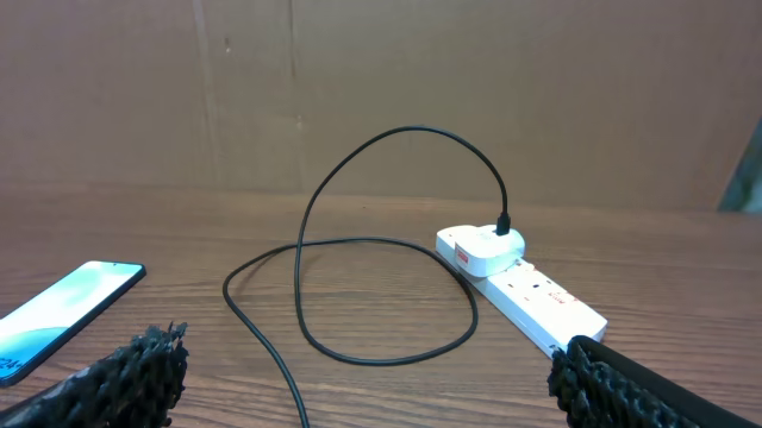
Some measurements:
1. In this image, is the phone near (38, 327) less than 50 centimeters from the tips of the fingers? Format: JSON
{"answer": true}
